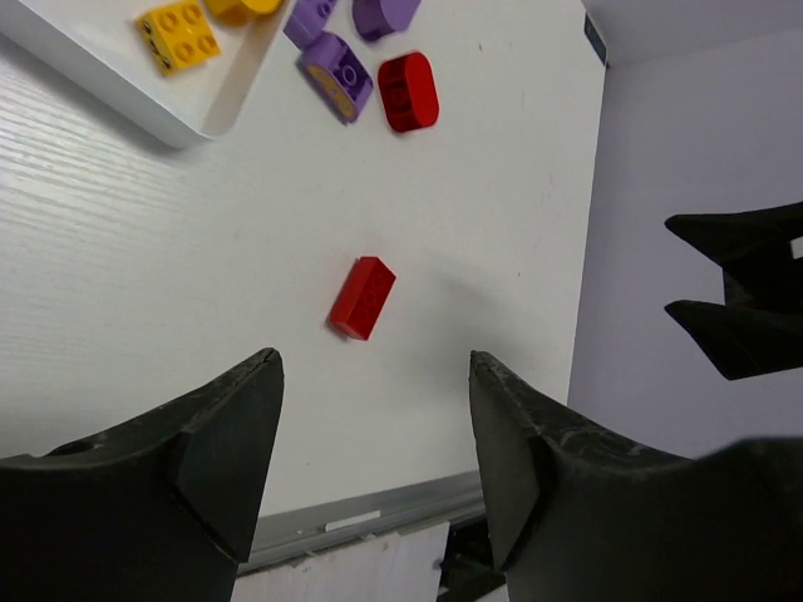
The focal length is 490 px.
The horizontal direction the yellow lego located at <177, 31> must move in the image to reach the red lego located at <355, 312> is right.
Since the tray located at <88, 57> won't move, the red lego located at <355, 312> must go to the left in the image to meet it.
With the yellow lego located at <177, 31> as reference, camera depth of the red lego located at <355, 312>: farther.
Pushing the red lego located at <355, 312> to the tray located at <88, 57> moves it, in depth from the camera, closer
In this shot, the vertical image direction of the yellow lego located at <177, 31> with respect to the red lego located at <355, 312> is up.
